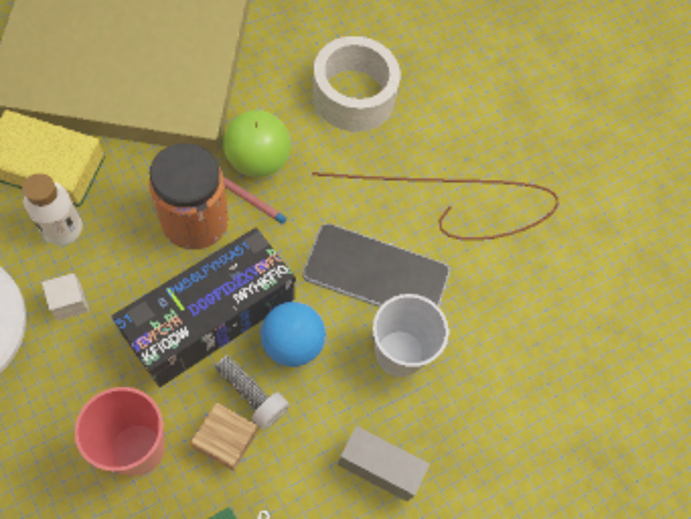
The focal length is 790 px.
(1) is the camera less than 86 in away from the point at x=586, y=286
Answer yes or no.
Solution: Yes
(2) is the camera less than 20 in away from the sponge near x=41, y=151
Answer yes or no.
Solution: No
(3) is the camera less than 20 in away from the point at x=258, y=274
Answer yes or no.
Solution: No
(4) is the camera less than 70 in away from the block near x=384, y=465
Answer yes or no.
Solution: Yes
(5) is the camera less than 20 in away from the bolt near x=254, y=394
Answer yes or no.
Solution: No
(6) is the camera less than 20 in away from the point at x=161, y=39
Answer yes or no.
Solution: No
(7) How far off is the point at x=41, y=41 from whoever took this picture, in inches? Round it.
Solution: 37 in or so.
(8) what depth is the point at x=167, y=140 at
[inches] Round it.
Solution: I'd estimate 36 in.
